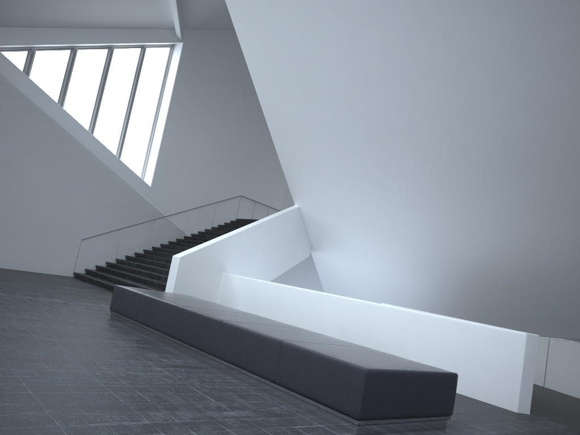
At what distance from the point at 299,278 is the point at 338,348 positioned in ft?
60.6

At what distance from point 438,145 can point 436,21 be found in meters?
2.51

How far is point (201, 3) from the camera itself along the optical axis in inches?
729

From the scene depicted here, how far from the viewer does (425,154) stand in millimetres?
10170

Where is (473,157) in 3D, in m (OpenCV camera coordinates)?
(3.36, -1.09, 9.18)

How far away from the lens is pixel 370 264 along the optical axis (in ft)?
50.7

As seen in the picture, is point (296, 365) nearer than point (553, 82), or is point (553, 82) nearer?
point (296, 365)

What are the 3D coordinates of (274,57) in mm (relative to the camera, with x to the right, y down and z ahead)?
(-380, -3904, 12255)

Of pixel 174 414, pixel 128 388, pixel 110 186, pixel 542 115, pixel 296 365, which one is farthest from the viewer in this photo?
pixel 110 186

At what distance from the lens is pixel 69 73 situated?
16.5 m

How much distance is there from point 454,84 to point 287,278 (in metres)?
17.2

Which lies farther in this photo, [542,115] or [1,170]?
[1,170]

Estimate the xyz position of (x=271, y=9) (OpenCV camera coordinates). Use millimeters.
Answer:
(-421, -4604, 11141)

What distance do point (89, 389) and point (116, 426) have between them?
34.9 inches

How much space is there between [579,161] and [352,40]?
4.61 metres

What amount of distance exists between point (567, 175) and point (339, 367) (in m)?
5.49

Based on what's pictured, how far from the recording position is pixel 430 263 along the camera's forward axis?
12.6 metres

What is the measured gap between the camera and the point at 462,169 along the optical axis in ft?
31.5

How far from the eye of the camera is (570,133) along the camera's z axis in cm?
736

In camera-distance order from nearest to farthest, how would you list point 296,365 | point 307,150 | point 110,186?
point 296,365 < point 307,150 < point 110,186

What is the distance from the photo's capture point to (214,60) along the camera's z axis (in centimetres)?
2126

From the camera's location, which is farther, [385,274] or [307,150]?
[385,274]

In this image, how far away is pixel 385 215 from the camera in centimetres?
1289
